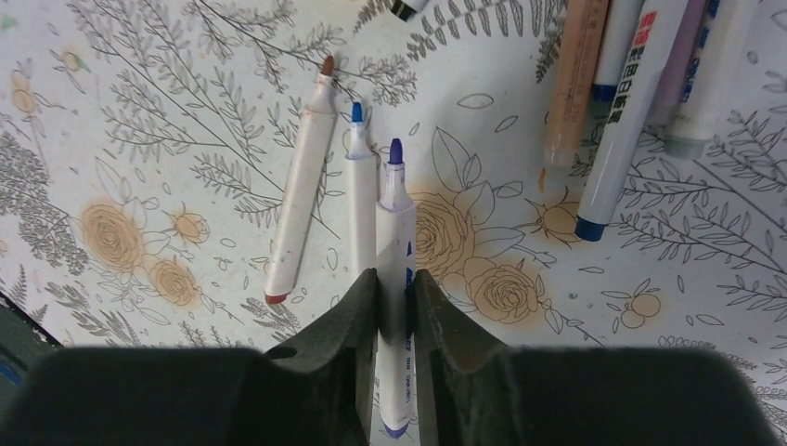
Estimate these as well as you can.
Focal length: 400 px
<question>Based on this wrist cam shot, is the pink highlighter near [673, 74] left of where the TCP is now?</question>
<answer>nope</answer>
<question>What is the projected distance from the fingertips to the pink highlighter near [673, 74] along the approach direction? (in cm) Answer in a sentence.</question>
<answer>The approach depth from the fingertips to the pink highlighter near [673, 74] is about 2.7 cm.</answer>
